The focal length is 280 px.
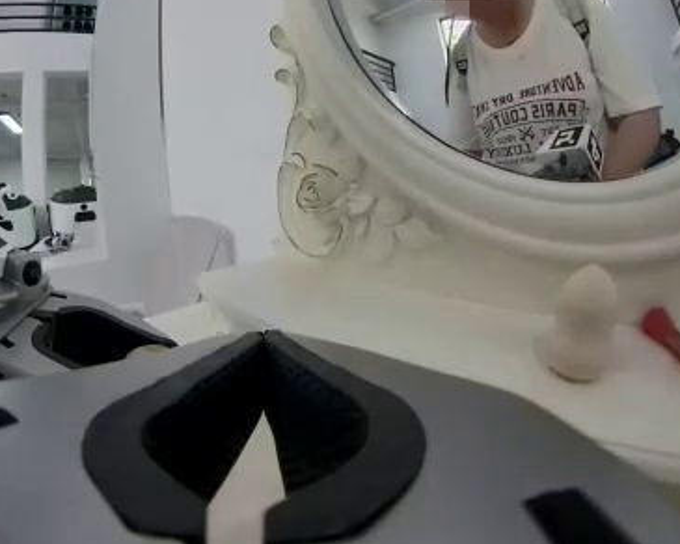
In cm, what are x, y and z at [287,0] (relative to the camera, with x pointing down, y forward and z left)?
(-32.3, 23.6, 4.4)

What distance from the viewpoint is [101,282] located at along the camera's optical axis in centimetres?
75.5

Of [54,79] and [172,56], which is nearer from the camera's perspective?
[172,56]

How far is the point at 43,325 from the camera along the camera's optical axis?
0.12m

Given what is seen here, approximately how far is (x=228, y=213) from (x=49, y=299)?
452 mm

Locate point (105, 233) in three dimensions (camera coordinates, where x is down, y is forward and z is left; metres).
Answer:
(-0.088, 0.729, 0.774)

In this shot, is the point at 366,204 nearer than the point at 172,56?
Yes

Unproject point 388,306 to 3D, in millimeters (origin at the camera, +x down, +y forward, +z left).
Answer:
(31, 264, -43)

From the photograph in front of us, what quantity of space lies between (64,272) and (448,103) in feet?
3.60

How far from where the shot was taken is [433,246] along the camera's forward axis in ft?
0.84

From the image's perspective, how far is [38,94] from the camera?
52.00 inches

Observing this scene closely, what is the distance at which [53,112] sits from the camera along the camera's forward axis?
176.1 centimetres

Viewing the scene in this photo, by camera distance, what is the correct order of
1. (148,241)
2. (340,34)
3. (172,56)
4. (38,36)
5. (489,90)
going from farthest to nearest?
(38,36) → (148,241) → (172,56) → (340,34) → (489,90)

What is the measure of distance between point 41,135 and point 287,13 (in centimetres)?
314.3

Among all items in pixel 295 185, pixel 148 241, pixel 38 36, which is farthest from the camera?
pixel 38 36

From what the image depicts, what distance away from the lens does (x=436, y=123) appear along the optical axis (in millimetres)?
234

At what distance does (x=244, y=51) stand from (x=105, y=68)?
725mm

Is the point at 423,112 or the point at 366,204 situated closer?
the point at 423,112

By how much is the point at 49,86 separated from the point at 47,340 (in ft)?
11.97

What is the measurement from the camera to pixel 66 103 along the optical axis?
73.81 inches

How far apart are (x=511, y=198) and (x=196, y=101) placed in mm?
710

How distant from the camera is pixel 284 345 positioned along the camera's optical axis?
0.345ft

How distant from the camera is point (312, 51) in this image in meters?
0.25
